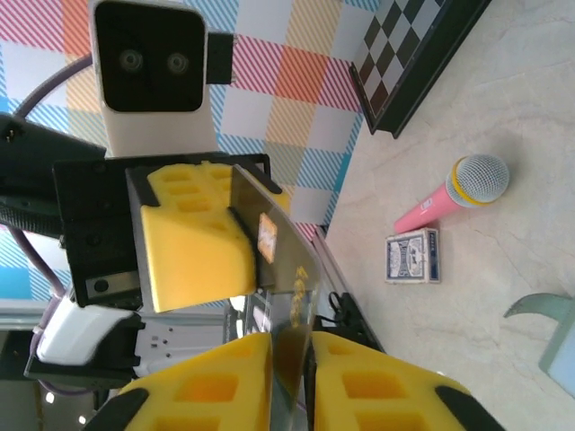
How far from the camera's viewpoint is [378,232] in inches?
22.07

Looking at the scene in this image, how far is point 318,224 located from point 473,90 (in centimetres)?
47.1

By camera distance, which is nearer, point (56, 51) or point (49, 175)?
point (49, 175)

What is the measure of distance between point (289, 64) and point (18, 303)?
2.392 ft

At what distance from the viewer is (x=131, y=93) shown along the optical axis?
146 millimetres

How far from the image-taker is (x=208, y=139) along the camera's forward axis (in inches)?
6.56

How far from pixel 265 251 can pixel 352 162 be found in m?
0.611

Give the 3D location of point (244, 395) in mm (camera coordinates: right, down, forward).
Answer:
(-7, 31, 60)

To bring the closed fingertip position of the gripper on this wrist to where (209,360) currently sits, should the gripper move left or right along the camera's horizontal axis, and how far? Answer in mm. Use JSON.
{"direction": "left", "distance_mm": 17}

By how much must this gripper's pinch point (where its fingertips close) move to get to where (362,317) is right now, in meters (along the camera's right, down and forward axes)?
(0.128, 0.130, 0.484)

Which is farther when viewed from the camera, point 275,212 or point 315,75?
point 315,75

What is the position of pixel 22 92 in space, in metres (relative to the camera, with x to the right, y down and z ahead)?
(-0.414, -0.199, 0.556)

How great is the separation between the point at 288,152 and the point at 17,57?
0.469 metres

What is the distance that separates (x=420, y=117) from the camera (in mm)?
487

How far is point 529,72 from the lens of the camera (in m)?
0.332

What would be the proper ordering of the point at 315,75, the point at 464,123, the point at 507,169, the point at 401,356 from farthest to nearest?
the point at 315,75, the point at 401,356, the point at 464,123, the point at 507,169

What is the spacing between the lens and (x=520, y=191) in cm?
32.8

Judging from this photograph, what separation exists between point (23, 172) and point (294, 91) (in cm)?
54.1

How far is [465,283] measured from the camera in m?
0.380

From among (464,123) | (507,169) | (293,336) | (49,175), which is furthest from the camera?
(464,123)

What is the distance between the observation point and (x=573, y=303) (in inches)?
10.50

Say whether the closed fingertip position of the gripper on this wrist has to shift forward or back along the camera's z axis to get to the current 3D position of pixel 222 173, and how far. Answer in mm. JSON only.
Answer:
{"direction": "forward", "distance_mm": 46}

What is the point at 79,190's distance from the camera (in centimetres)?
14.1

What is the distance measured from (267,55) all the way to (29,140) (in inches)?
19.82

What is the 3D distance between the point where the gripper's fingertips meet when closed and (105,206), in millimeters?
101

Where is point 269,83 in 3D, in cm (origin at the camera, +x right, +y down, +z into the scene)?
(-2.4, -24.5, 64.4)

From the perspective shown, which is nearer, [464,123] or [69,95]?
[464,123]
